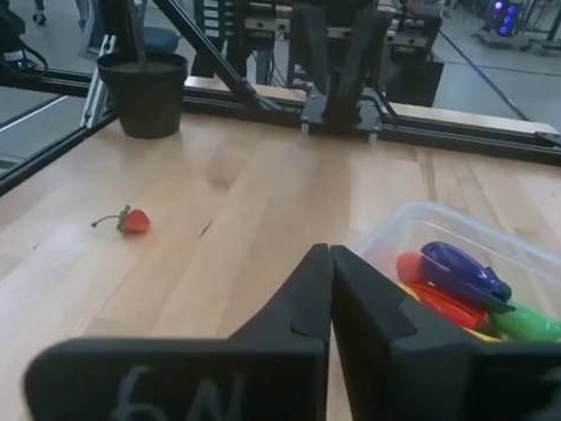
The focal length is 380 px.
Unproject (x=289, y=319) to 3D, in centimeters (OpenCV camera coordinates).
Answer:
(0.2, 1.8, 6.3)

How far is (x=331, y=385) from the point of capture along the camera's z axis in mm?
261

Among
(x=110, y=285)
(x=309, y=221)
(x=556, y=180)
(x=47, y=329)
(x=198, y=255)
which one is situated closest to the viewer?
(x=47, y=329)

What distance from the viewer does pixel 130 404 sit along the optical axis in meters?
0.037

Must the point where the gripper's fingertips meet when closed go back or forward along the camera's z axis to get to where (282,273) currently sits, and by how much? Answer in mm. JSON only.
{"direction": "forward", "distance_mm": 236}

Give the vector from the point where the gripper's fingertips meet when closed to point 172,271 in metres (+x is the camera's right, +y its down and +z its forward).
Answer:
(-0.110, 0.037, 0.230)

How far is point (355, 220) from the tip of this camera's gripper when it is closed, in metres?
0.317

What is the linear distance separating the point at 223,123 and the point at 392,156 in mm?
268

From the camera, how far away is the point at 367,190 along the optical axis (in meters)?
0.473

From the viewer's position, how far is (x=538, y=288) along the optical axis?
1.119 ft

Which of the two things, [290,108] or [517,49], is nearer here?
[290,108]

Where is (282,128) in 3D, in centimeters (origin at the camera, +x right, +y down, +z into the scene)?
(0.3, -13.3, 61.1)

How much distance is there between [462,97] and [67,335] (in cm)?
377.4

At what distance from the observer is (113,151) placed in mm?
515

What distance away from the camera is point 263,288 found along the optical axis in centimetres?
32.9

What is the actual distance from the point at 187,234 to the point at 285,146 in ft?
0.765

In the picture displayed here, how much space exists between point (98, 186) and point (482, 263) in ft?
1.340

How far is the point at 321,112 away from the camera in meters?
0.604

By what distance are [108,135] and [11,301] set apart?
311 millimetres

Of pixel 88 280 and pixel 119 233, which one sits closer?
pixel 88 280

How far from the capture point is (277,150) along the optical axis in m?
0.544

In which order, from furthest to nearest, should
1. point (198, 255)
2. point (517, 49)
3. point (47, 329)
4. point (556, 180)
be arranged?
point (517, 49) → point (556, 180) → point (198, 255) → point (47, 329)

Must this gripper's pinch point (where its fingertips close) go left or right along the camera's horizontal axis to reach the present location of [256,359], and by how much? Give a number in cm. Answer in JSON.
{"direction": "left", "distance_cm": 1.6}

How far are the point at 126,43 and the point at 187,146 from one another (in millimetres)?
195

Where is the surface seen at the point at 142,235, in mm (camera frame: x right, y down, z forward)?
(-136, 25, 376)

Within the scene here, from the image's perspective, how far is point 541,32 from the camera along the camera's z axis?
15.564ft

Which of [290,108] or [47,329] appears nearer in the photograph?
[47,329]
